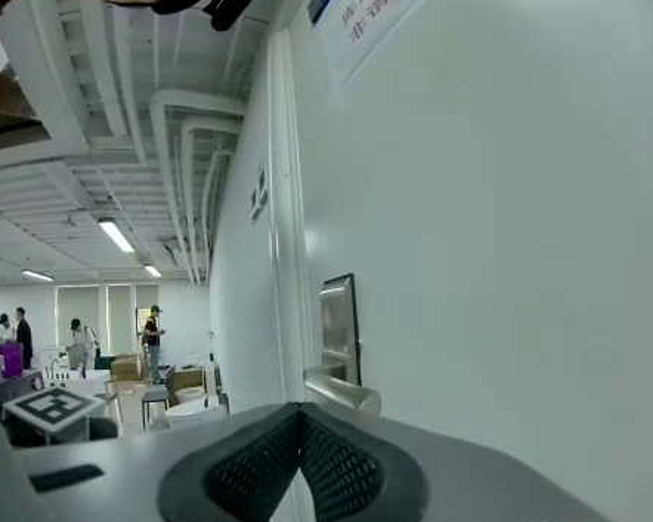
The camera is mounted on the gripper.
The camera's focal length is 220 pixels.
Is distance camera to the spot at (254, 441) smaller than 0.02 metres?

No

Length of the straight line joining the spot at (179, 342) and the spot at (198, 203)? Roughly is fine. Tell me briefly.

Around 2.53 metres, point to point.

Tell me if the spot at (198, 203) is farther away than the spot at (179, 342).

No

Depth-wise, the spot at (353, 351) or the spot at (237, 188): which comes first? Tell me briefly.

I'd say the spot at (353, 351).

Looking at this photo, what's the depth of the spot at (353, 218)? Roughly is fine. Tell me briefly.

Looks like 0.28 metres.

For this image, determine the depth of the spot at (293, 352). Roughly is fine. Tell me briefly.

Depth: 0.39 metres.

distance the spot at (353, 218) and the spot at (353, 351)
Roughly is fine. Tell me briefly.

Looks like 0.16 metres.

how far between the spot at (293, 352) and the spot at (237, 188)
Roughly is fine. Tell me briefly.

Just about 1.10 metres.

